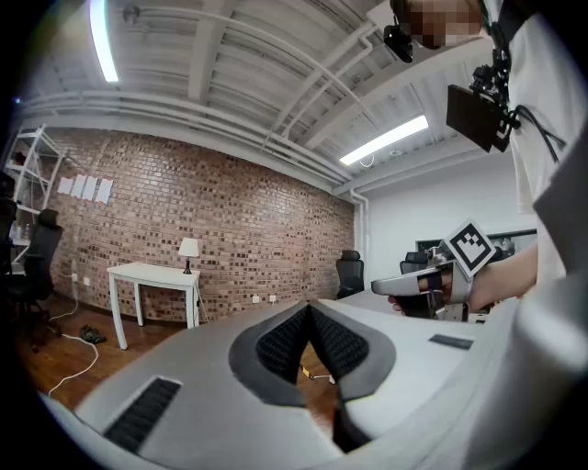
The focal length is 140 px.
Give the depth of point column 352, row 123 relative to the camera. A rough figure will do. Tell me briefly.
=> Along the camera's viewing axis, point column 352, row 123 is 1.6 meters out.
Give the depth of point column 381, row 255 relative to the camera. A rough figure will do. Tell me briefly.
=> Along the camera's viewing axis, point column 381, row 255 is 2.5 meters out.
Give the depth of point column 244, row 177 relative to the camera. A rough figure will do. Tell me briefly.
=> Along the camera's viewing axis, point column 244, row 177 is 1.8 meters out.
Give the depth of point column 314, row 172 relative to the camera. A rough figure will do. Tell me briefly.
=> Along the camera's viewing axis, point column 314, row 172 is 2.3 meters out.
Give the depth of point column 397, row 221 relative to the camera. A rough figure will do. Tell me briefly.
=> Along the camera's viewing axis, point column 397, row 221 is 2.3 meters out.
